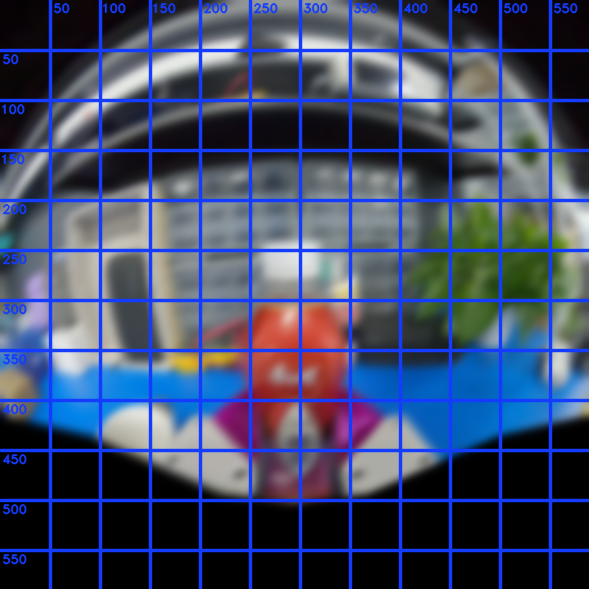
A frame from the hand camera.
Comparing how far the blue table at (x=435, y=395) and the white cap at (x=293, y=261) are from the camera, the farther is the blue table.
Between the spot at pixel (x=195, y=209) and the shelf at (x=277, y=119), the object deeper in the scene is the spot at pixel (x=195, y=209).
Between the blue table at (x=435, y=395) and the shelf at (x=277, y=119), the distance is 51 cm.
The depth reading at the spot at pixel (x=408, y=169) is 57 cm.
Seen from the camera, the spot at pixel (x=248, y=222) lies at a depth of 43 cm.
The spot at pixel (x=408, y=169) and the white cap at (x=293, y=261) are 69 cm apart.
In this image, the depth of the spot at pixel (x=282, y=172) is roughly 41 cm.
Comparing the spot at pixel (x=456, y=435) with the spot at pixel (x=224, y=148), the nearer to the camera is the spot at pixel (x=456, y=435).
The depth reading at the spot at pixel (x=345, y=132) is 36 cm.
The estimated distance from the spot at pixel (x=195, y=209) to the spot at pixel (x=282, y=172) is 19 cm.
